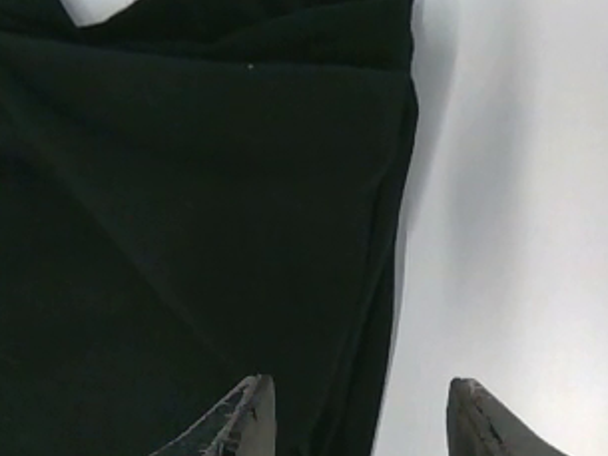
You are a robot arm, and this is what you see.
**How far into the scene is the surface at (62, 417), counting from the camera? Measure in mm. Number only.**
282

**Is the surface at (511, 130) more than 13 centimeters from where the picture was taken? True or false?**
true

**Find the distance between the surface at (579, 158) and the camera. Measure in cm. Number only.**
25.7

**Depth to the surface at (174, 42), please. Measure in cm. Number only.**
28.1

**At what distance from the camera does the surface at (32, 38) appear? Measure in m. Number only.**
0.277

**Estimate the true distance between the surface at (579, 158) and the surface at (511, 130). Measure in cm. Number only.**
2.4

